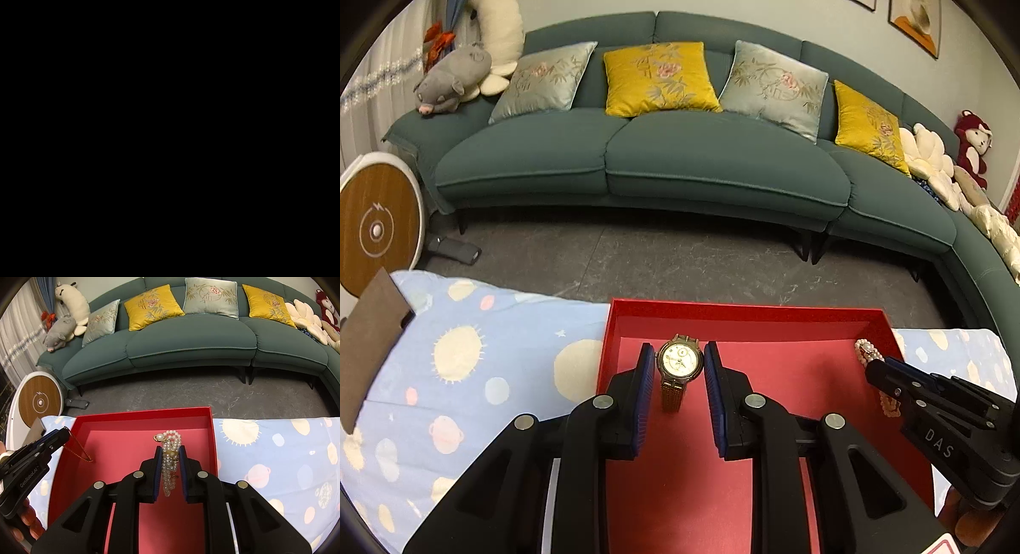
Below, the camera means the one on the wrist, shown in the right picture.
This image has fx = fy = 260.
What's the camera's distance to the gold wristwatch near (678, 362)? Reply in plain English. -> The z-distance from the camera to the gold wristwatch near (678, 362) is 107 mm.
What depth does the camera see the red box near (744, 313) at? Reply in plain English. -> The depth of the red box near (744, 313) is 190 mm.
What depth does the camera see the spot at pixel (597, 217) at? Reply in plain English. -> From the lens, the spot at pixel (597, 217) is about 965 mm away.
